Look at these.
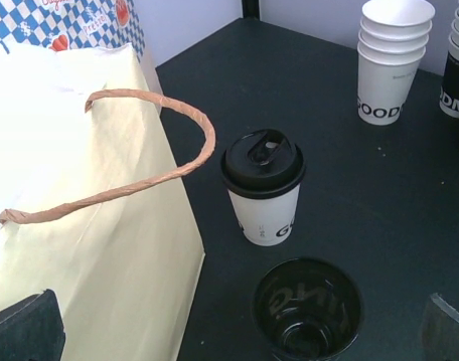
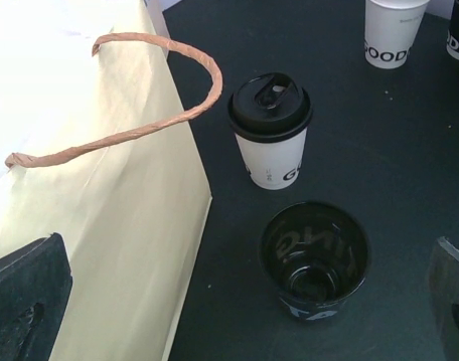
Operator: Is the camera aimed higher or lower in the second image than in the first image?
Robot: Lower
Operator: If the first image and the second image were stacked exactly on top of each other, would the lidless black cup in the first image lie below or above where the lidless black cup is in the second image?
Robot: Below
